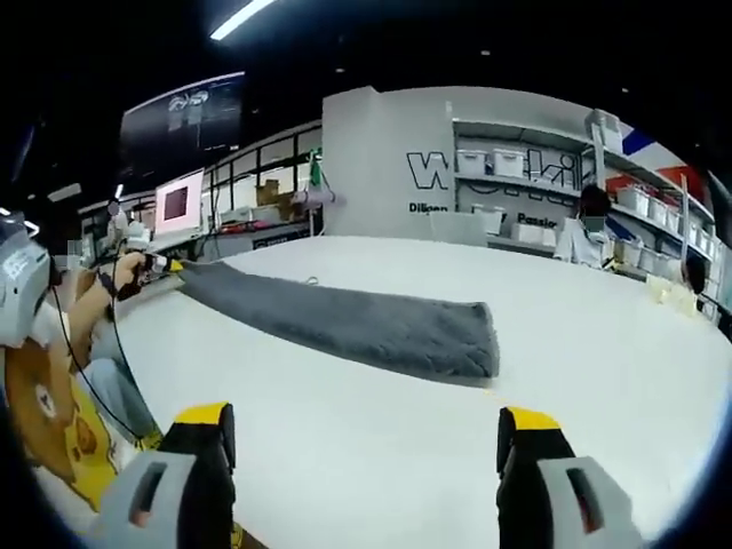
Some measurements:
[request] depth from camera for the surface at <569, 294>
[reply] From where the picture was taken, the surface at <569, 294> is about 0.451 metres away.
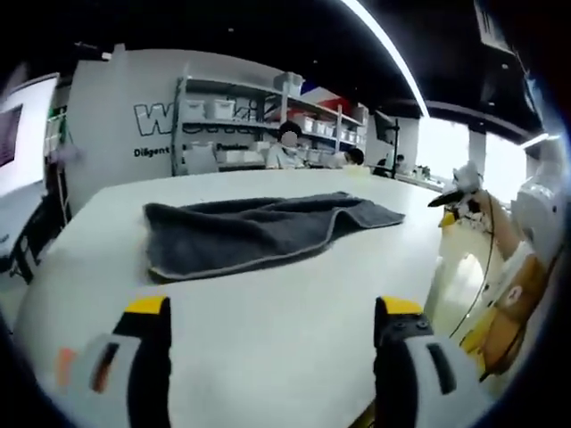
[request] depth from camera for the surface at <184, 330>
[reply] From where the picture was taken, the surface at <184, 330> is about 0.151 metres away.
